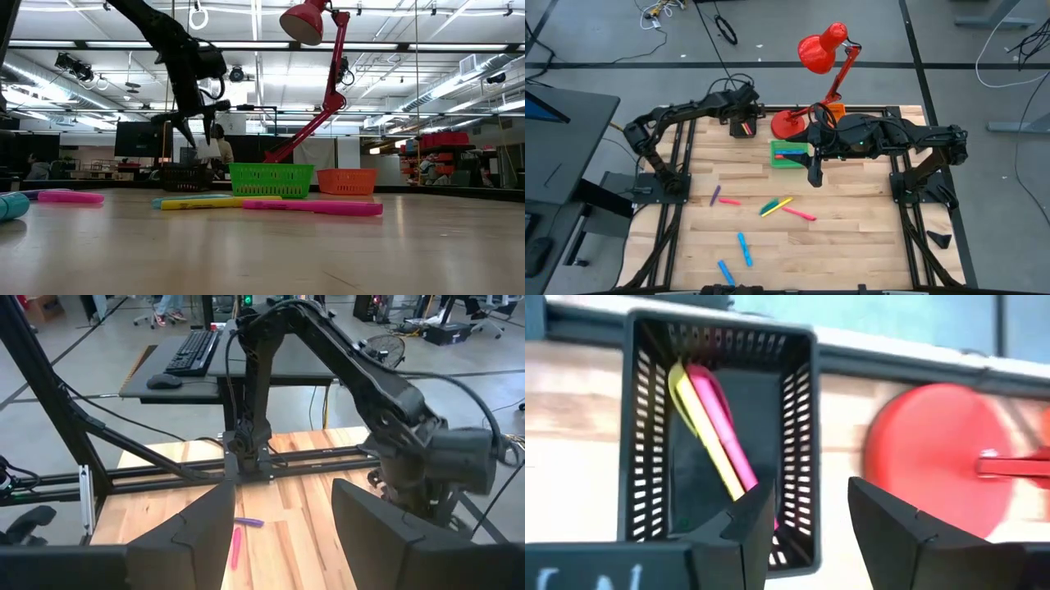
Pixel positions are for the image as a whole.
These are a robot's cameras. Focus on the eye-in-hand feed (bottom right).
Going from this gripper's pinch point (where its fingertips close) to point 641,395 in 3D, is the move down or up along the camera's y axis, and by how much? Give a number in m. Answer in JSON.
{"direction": "up", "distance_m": 0.048}

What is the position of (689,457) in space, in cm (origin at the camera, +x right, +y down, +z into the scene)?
(-7.4, 1.0, 19.6)

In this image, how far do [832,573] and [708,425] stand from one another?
0.508ft

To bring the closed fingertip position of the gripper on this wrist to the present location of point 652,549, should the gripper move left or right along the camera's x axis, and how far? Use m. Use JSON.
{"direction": "left", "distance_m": 0.028}

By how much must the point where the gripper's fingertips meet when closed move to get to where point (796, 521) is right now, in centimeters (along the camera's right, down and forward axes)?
(-0.5, 3.5, 7.6)

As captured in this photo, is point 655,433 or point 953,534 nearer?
point 953,534

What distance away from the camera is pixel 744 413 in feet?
0.68

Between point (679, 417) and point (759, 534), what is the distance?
0.493 ft

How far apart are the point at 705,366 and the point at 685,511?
0.353 feet

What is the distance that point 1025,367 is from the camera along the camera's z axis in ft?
0.87

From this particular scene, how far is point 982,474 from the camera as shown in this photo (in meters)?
0.19

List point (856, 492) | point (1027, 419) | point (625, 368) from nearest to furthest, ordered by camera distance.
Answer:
point (856, 492)
point (625, 368)
point (1027, 419)

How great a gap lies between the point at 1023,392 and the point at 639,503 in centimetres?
35.0

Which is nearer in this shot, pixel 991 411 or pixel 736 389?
pixel 736 389

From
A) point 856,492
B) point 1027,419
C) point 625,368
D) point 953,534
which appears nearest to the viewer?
point 953,534

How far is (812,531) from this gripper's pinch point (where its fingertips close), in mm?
68

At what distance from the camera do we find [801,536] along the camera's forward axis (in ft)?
0.59

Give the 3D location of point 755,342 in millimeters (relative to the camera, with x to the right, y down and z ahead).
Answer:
(-23, -68, 177)

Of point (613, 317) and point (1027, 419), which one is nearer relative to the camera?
point (613, 317)

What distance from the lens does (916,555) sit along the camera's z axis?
0.197 feet

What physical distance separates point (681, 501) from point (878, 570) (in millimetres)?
155

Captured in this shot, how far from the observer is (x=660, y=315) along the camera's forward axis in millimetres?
150

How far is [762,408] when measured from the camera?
210 millimetres

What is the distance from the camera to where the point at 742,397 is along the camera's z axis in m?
0.21

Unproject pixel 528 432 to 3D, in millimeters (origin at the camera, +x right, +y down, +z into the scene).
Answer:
(-174, -8, 175)

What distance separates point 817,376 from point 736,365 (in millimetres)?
67

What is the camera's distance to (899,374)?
0.737 feet
